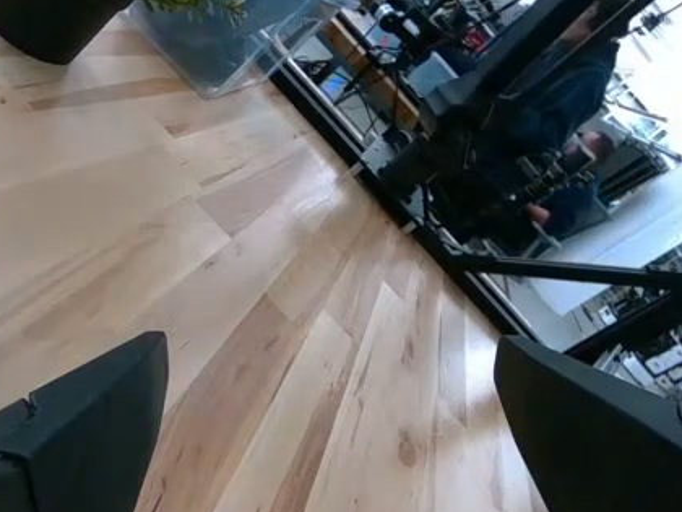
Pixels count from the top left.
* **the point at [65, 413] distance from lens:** 6.7 centimetres
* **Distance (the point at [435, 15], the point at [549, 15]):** 186.2 centimetres
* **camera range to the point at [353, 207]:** 70.2 centimetres
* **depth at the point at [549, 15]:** 62.5 centimetres
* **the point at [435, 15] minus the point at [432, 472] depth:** 190.2 centimetres
